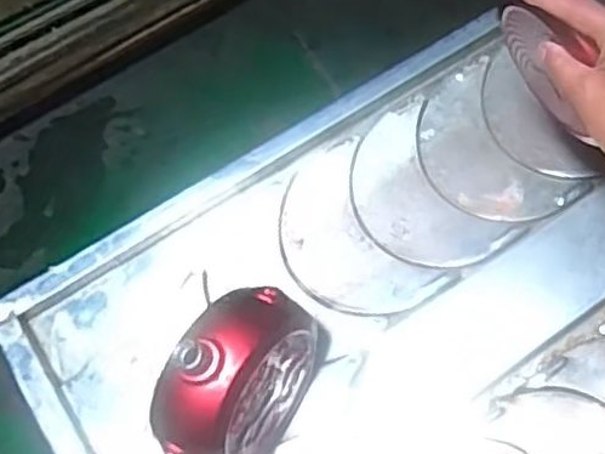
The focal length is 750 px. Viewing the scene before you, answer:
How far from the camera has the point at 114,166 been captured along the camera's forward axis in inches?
63.18

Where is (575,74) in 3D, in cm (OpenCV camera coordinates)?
(17.0, -9.7, 45.1)

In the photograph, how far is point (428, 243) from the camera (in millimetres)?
685

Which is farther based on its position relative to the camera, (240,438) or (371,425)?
(371,425)

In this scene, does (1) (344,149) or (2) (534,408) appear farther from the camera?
(1) (344,149)

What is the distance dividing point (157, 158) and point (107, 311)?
0.879m

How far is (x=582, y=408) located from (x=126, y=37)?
1259 mm

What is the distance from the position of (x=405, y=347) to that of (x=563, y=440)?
0.159 metres

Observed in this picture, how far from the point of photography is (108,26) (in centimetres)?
155.0

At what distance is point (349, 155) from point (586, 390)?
12.19 inches

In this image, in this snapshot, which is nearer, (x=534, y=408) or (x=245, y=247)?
(x=534, y=408)

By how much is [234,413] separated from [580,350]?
28.7cm

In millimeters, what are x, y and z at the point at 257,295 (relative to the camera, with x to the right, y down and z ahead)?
(-29, 51, 581)

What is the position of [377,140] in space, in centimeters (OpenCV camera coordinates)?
(7.4, -8.3, 72.9)

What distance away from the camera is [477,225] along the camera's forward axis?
68.0cm

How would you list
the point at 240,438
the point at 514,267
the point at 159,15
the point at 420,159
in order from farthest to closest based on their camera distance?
1. the point at 159,15
2. the point at 420,159
3. the point at 514,267
4. the point at 240,438

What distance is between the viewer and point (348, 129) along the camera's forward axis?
739mm

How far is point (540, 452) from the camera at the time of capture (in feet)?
1.987

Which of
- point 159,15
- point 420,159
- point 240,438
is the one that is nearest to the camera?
point 240,438

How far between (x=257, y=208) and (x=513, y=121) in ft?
0.842

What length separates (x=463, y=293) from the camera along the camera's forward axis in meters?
0.658

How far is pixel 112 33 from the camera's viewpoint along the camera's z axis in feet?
5.158

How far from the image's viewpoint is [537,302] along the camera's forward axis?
2.067 feet
